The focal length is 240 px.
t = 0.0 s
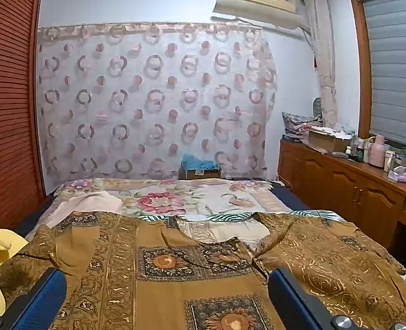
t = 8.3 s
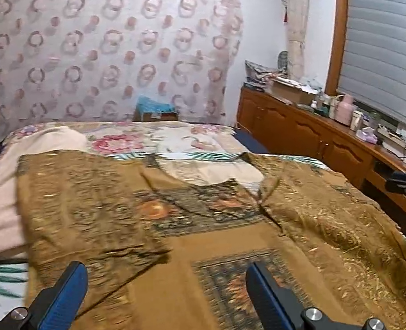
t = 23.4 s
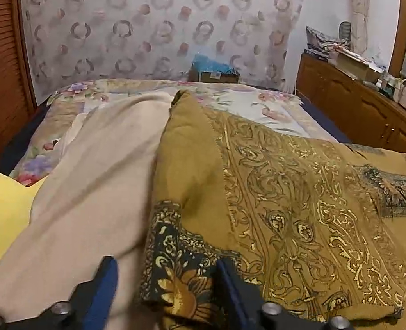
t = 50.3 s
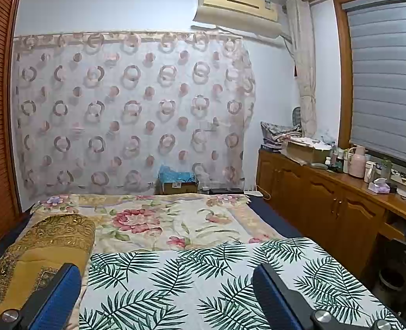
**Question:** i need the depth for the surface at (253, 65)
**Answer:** 7.4 ft.

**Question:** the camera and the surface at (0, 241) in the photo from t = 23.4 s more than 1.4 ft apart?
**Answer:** No.

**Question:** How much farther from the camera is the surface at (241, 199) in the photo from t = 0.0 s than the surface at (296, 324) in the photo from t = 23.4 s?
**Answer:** 4.3 ft.

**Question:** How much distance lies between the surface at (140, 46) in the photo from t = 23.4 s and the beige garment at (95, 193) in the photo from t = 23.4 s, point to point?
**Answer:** 6.0 ft.

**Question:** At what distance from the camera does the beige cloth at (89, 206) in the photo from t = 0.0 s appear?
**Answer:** 1.4 ft.

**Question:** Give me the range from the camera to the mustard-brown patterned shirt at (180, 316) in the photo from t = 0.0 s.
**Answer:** 0.8 ft.

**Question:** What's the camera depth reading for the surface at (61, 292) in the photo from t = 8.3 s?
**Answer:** 0.2 ft.

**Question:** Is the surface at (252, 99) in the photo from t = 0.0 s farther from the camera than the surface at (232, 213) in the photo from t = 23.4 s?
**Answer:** Yes.

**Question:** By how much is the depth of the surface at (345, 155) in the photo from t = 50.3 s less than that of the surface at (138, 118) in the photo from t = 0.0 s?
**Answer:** 1.0 ft.

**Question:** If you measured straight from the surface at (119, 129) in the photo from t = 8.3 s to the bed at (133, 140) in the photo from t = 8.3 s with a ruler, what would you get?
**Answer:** 0.6 ft.

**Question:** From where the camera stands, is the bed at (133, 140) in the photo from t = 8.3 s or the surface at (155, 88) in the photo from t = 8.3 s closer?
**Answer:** The bed at (133, 140) in the photo from t = 8.3 s.

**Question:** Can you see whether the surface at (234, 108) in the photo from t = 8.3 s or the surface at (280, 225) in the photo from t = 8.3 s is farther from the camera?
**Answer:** The surface at (234, 108) in the photo from t = 8.3 s.

